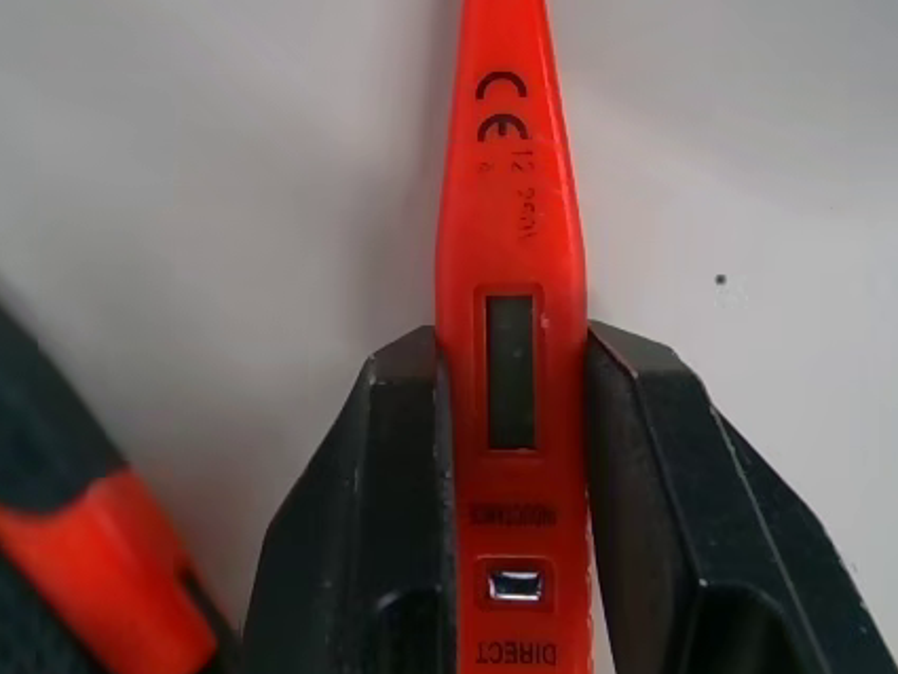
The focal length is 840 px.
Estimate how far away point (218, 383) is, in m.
0.10
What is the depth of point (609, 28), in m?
0.10
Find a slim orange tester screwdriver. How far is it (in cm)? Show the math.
Location: (512, 324)
Opposite edges: (435, 286), (583, 283)
Span in the image = √((583 - 435)² + (286 - 283)²) = 148 px
Actual span ≈ 1.6 cm
Depth = focal length · actual span / span in the image = 840 · 1.6 / 148 = 9.1 cm
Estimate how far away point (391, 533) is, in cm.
6.5
